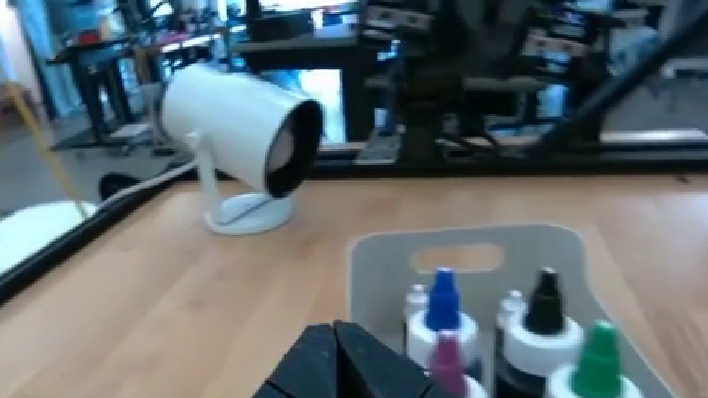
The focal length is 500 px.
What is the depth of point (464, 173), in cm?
64.1
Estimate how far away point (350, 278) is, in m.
0.29
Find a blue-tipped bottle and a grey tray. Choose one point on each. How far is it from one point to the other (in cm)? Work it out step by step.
Blue-tipped bottle: pixel (441, 319), depth: about 20.6 cm
Grey tray: pixel (537, 246), depth: about 31.0 cm
Difference across the image: about 10.0 cm
Depth difference = 31.0 - 20.6 = 10.4 cm
Distance = sqrt(difference across the image^2 + depth difference^2) = sqrt(10.0^2 + 10.4^2) = 14.4 cm
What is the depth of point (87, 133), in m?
4.63
